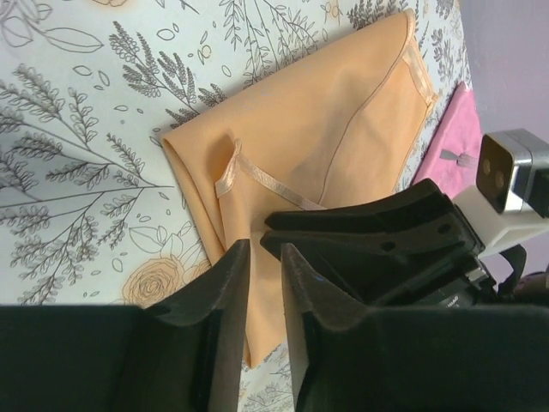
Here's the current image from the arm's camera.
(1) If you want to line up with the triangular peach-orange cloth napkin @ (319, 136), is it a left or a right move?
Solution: The answer is right.
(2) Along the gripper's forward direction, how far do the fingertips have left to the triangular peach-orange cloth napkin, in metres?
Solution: 0.127 m or so.
